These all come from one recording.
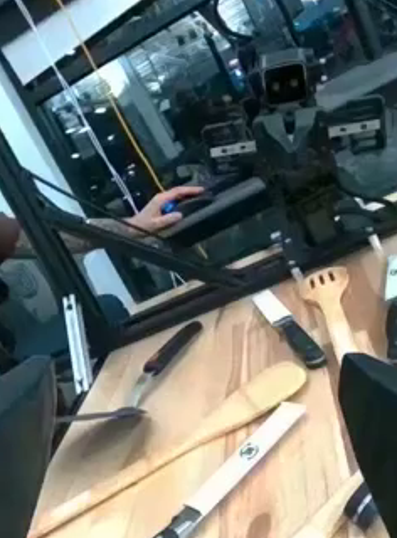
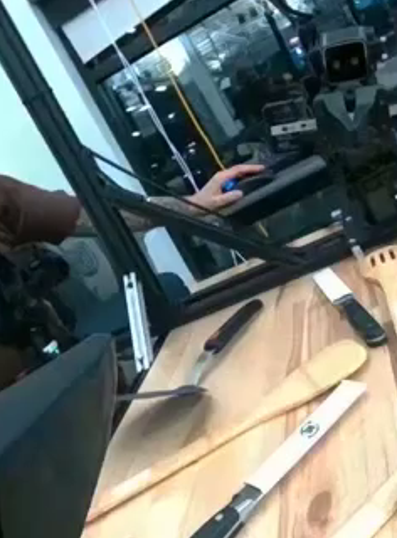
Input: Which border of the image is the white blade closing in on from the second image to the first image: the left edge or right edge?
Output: left edge
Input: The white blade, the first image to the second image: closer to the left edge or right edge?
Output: right edge
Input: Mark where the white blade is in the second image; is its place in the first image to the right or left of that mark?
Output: left
